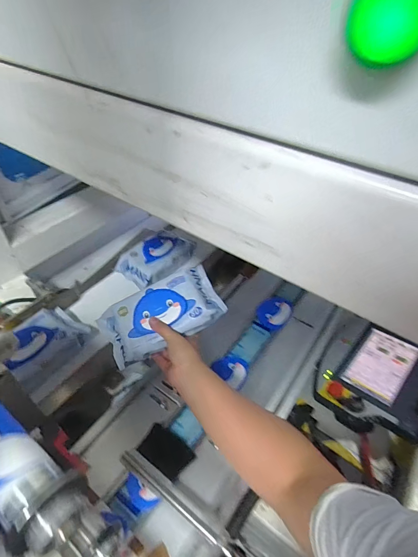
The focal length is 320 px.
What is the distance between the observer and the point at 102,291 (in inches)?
31.43

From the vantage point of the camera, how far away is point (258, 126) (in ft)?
0.516

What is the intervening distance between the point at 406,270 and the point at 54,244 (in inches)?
38.77

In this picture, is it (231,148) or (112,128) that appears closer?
(231,148)

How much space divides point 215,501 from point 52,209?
2.860ft

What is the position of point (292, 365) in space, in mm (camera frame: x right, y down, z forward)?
(163, 170, 628)

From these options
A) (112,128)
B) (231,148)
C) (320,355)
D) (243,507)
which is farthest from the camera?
(320,355)

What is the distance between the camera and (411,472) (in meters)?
0.536

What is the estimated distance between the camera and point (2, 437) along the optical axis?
17.9 centimetres

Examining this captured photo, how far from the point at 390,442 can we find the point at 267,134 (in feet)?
2.023

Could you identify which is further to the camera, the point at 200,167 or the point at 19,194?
the point at 19,194

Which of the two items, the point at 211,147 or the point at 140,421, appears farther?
the point at 140,421

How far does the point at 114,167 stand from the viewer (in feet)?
0.806

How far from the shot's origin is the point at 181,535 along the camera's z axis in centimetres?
44.6

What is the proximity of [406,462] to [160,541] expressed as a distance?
41.4 centimetres

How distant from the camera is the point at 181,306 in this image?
1.825ft

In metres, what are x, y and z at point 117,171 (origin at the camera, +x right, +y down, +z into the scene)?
(-0.070, -0.082, 0.246)

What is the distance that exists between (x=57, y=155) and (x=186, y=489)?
1.559 ft

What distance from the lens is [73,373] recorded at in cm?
65.0

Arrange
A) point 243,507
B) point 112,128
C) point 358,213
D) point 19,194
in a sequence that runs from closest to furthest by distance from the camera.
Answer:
point 358,213 → point 112,128 → point 243,507 → point 19,194

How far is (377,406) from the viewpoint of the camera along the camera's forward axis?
560 millimetres

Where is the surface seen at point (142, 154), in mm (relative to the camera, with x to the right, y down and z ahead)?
(-44, -83, 216)

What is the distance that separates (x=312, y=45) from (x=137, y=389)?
22.73 inches
